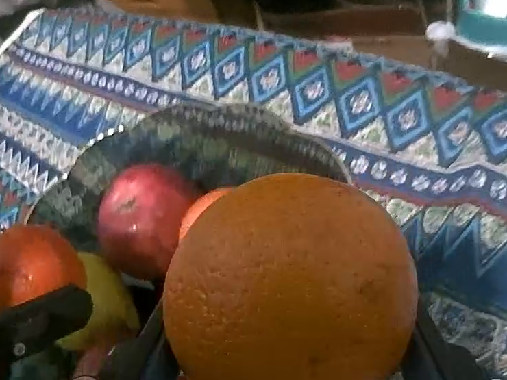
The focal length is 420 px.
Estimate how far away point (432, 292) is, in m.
0.201
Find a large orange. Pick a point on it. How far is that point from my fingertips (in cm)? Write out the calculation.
Where the fingertips would meet: at (293, 316), depth ≈ 12.9 cm
Large orange: at (288, 298), depth ≈ 8.2 cm
Forward = object depth − fingertip depth = 8.2 − 12.9 = -4.7 cm
Right of the fingertips ≈ -0.1 cm
Down from the fingertips ≈ -1.7 cm
Straight-line distance = √(forward² + right² + down²) = √((-4.7)² + (-0.1)² + (-1.7)²) = 5.0 cm
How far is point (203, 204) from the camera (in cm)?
22.1
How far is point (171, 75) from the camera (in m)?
0.344
